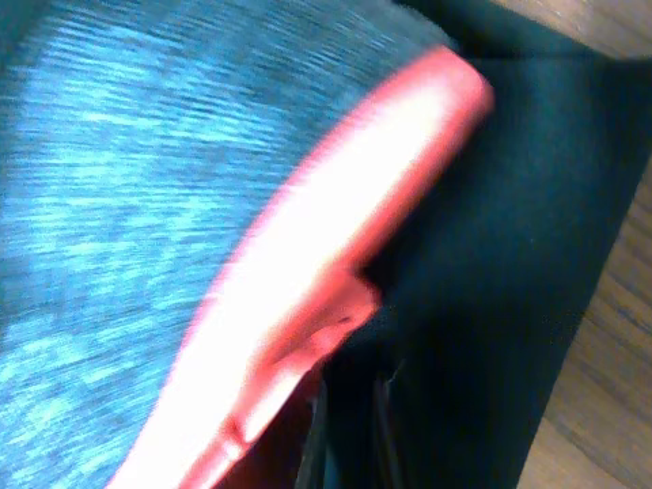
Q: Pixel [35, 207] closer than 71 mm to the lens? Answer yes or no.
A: No
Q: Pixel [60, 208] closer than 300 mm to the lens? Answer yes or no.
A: Yes
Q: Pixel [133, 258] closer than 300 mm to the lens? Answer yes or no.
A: Yes
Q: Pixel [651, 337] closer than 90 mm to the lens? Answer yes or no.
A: No
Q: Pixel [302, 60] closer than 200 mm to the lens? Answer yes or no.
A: Yes
